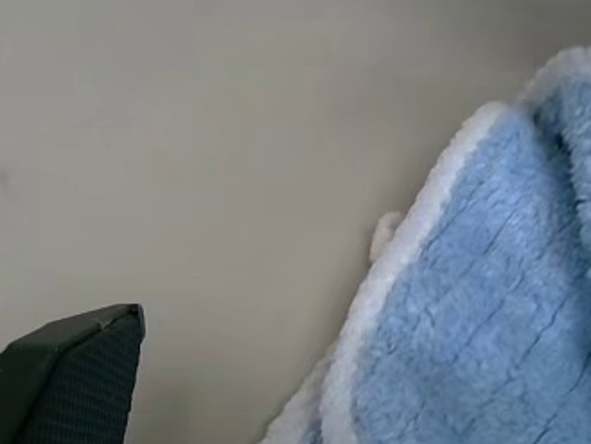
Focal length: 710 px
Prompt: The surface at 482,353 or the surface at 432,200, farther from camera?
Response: the surface at 432,200

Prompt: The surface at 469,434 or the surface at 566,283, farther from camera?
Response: the surface at 566,283

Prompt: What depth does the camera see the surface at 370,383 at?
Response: about 132 mm

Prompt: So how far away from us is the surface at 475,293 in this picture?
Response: about 147 mm

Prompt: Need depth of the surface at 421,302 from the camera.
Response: about 146 mm

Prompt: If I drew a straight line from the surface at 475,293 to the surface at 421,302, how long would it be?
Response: about 12 mm

